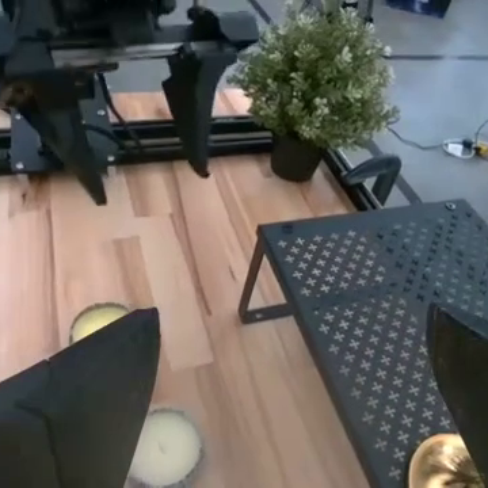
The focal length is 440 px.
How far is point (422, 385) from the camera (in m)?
0.288
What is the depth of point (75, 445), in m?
0.064
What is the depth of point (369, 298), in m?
0.329
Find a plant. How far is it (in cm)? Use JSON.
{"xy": [315, 75], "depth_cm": 48.5}
